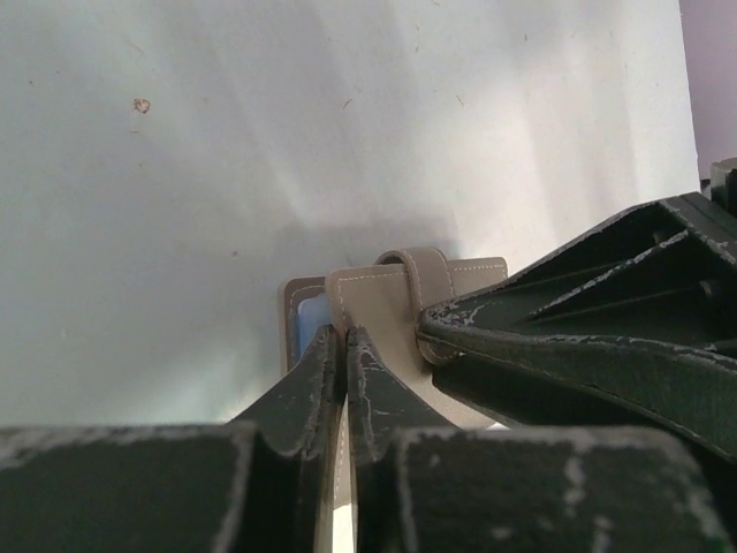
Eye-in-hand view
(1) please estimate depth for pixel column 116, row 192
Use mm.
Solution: 122mm, roughly.
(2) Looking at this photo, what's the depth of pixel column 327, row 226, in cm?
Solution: The depth is 17.1cm.
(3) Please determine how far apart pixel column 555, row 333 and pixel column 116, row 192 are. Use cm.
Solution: It comes to 11.9cm.
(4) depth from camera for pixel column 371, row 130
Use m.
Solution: Its depth is about 0.185m.
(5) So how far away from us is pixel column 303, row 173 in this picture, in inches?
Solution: The depth is 6.4in.
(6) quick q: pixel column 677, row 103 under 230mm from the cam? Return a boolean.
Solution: false
